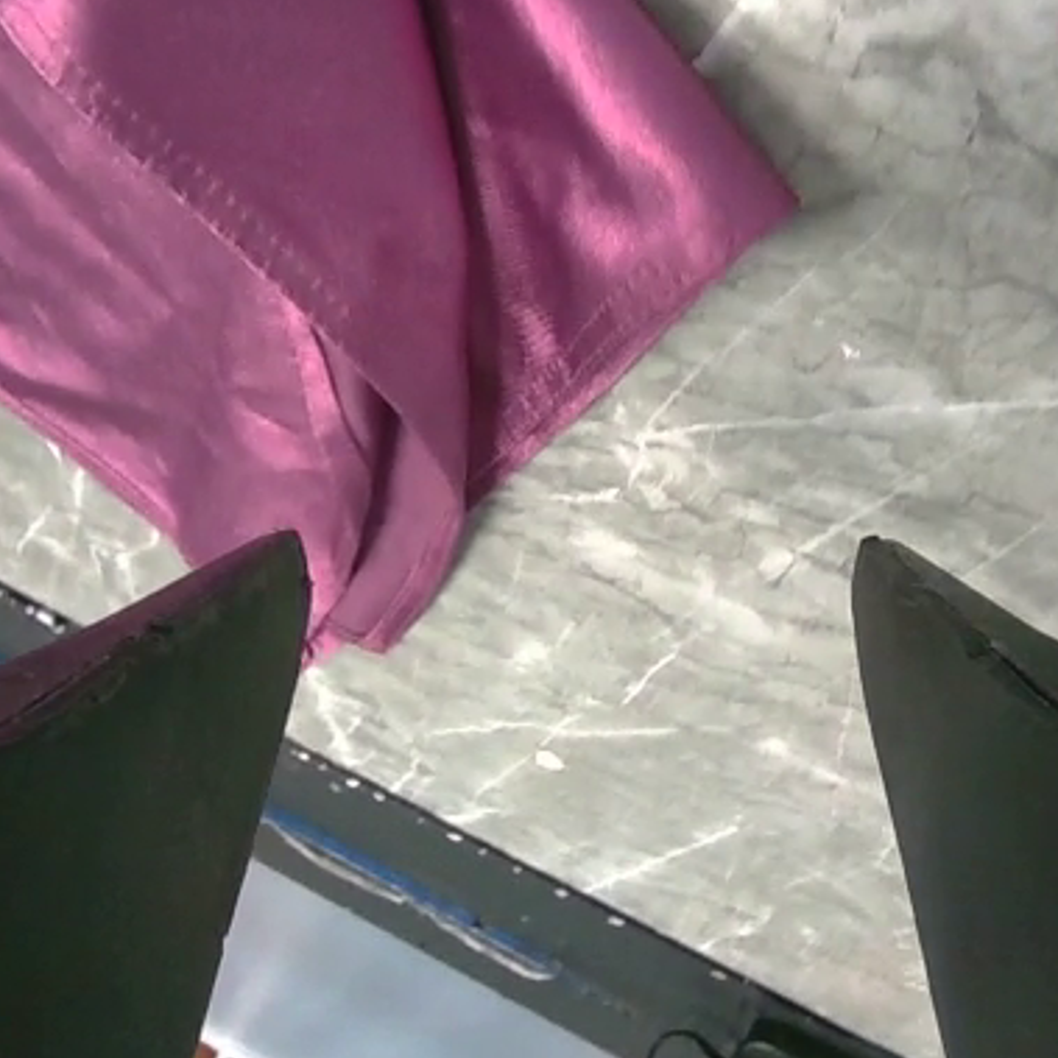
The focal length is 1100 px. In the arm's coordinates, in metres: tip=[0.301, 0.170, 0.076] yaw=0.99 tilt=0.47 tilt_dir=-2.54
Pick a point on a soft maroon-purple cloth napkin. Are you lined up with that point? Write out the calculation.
Soft maroon-purple cloth napkin: pixel (210, 99)
Where the gripper would land: (741, 323)
Offset right in the picture ~ -0.075 m
Offset up in the picture ~ 0.042 m
Picture right, in the arm's axes = (cos(yaw), sin(yaw)) = (cos(0.99), sin(0.99)) = (0.549, 0.836)
Picture up, in the arm's axes = (-sin(yaw), cos(yaw)) = (-0.836, 0.549)
Move = offset right * picture right + offset up * picture up = -0.075 * (0.549, 0.836) + 0.042 * (-0.836, 0.549) = (-0.076, -0.040) m
Goal = tip + move = (0.301, 0.170) + (-0.076, -0.040) = (0.225, 0.130) m
Length of the move = sqrt((-0.076)**2 + (-0.040)**2) = 0.086 m
Lined up (within 0.02 m)? 0.086 >= 0.02, so no
